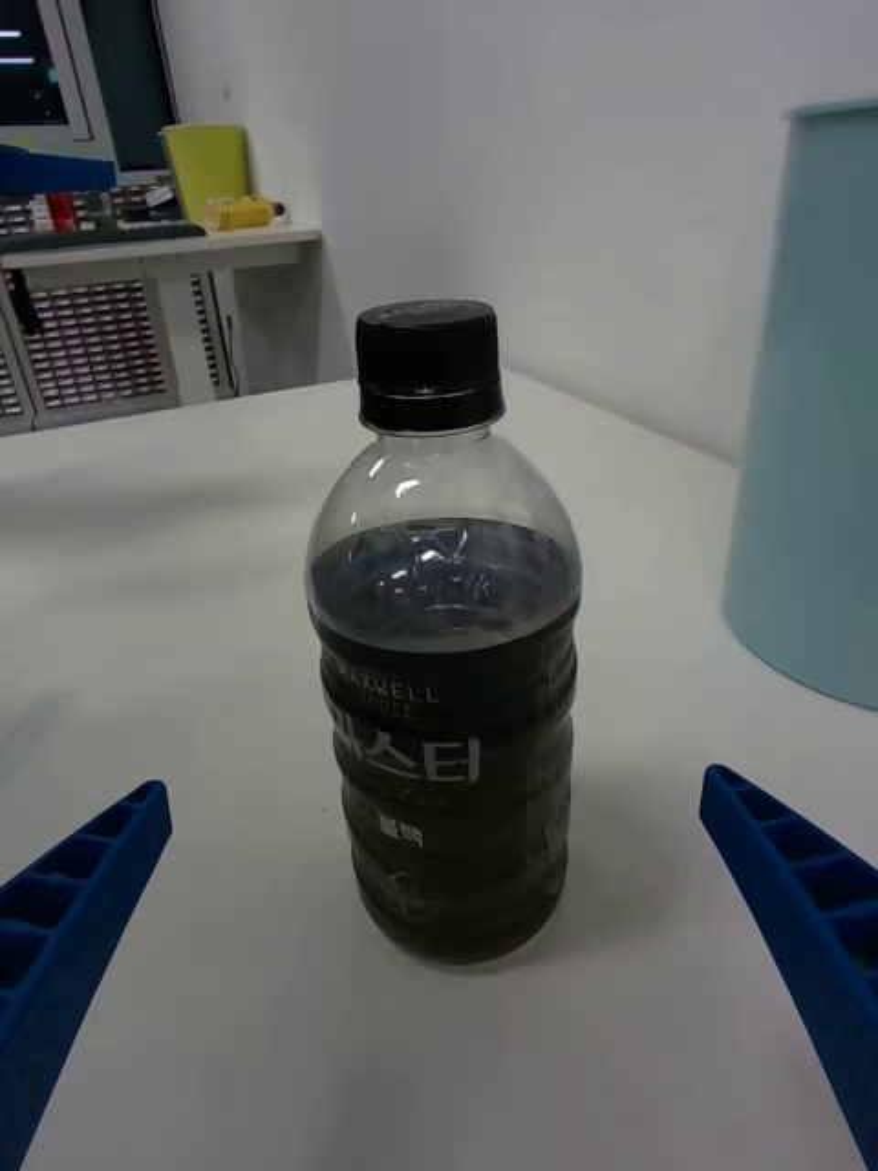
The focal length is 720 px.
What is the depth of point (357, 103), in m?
1.083
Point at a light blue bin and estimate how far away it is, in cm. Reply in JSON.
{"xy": [824, 403], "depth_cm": 27.2}
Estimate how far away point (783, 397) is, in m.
0.292
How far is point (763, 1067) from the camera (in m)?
0.187
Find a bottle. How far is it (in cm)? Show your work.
Location: (445, 698)
Edges: (315, 631), (573, 631)
Span in pixels = 573 - 315 = 258 px
Actual span ≈ 6.1 cm
Distance = focal length * actual span / span in pixels = 720 * 6.1 / 258 = 17.0 cm
